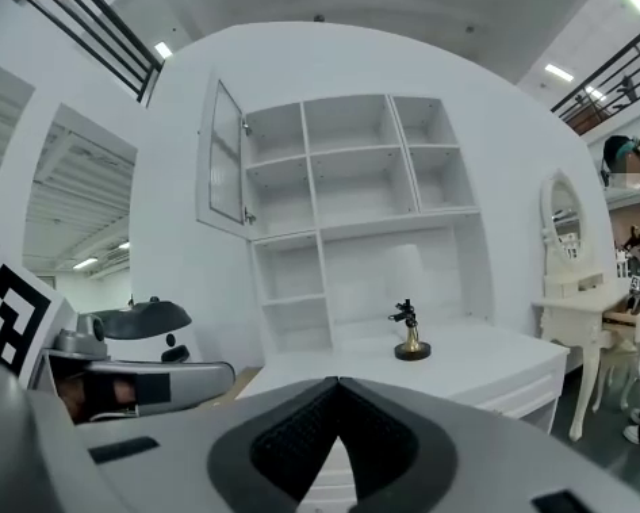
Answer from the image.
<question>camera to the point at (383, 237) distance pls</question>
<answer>105.3cm</answer>
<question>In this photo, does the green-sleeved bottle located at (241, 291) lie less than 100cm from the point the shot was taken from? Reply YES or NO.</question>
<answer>Green-sleeved bottle not visible</answer>
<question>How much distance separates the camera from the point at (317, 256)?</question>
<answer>106.4cm</answer>
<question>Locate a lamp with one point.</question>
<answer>(409, 332)</answer>
